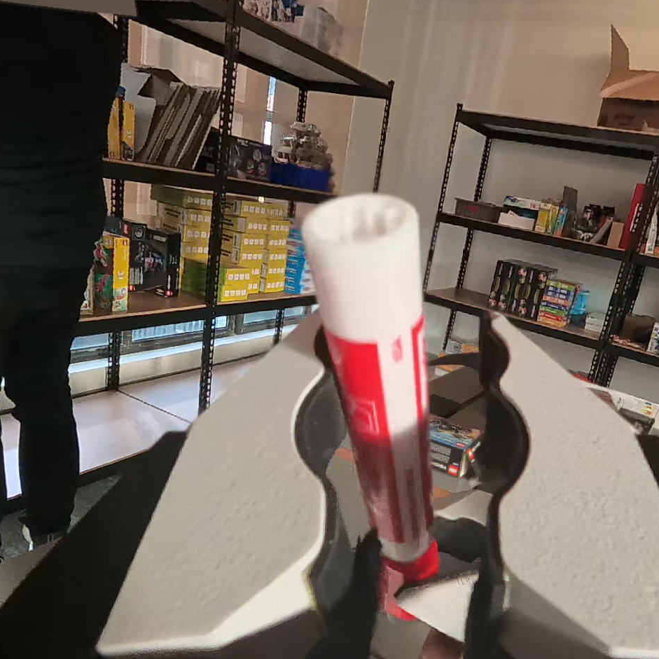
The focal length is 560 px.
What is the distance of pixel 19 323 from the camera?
5.121ft

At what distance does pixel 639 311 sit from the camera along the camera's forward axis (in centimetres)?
350.8

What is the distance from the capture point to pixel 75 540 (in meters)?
0.078

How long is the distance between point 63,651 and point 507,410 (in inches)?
2.82

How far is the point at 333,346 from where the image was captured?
0.103m

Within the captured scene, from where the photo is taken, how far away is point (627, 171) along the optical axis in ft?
11.401

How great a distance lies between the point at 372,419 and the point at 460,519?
0.088 m

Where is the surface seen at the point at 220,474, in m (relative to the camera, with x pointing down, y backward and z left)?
(0.022, -0.087, 0.016)

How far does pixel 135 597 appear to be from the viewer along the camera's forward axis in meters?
0.069

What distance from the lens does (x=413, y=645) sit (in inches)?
20.79

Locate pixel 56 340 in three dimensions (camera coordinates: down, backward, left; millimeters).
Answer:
(43, -1644, 709)

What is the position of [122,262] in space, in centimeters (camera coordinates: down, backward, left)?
(-22.2, -216.2, 70.5)

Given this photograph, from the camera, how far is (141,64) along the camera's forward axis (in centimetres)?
276.6

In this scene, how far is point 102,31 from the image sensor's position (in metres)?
1.434
